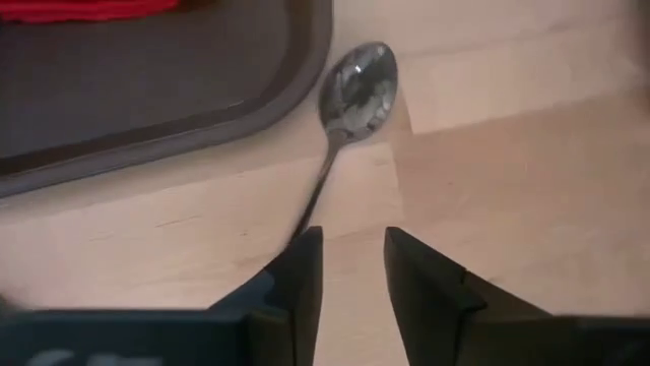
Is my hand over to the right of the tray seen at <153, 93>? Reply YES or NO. YES.
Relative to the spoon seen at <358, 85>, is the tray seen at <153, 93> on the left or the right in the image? Left.
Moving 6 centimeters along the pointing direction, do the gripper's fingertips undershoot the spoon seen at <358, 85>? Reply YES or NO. YES.
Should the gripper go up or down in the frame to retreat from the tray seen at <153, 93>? Down.
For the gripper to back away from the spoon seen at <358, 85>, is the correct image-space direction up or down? Down.
